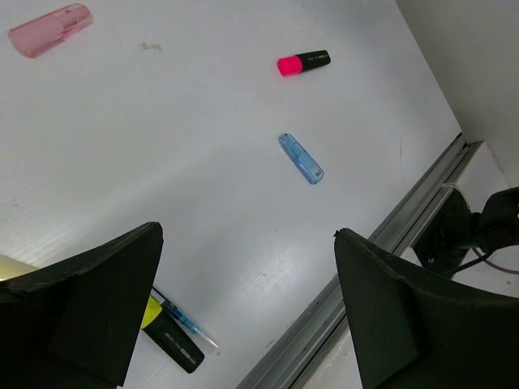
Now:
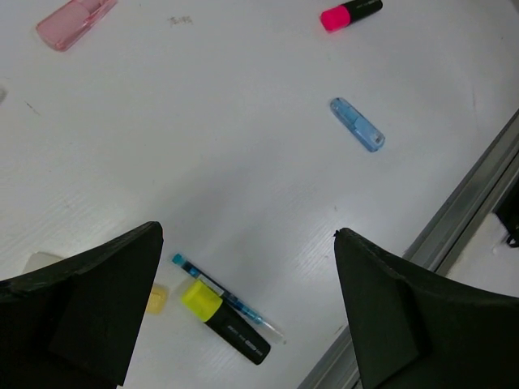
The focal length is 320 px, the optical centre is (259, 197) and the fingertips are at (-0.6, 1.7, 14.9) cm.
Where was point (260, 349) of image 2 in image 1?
[194, 358]
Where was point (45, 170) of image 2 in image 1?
out of view
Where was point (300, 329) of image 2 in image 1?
[234, 341]
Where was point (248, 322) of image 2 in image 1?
[185, 331]
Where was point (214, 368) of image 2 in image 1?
[147, 375]
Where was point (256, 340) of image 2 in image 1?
[191, 349]
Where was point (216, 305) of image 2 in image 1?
[156, 312]
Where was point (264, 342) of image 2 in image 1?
[199, 351]
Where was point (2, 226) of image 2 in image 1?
out of view
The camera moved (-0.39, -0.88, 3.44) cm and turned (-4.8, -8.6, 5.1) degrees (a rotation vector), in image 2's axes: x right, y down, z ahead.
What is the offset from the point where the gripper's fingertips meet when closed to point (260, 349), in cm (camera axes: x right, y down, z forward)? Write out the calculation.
Same point in image 1: (194, 358)
Lens distortion: small
Corrected for the turn = (194, 358) rotated by (4.8, 8.6, -5.1) degrees = (257, 326)
Parallax in y = 326 − 349 = -23 px
Pixels from centre = 326 − 197 = 129 px
Depth = (focal length × move down − pixels from centre × move ahead) ÷ parallax = (320 × (-0.88) − 129 × 3.44) ÷ (-23) = (-281.6 − 443.76) ÷ (-23) = -725.36 ÷ (-23) = 31.5 cm
Right of the camera ≈ 0.1 cm
Down from the camera ≈ 15.2 cm
Offset = (right, down, depth) − fingertips = (0.1, 15.2, 31.5) − (-0.6, 1.7, 14.9) = (0.7, 13.5, 16.6) cm
Between the fingers? no
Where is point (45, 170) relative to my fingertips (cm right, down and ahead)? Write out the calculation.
Same point in image 1: out of view, so can't triangulate
Depth ≈ 28.2 cm
Right of the camera ≈ -19.2 cm
Down from the camera ≈ -2.4 cm
Offset = (right, down, depth) − fingertips = (-19.2, -2.4, 28.2) − (-0.6, 1.7, 14.9) = (-18.6, -4.1, 13.3) cm
Between the fingers? no
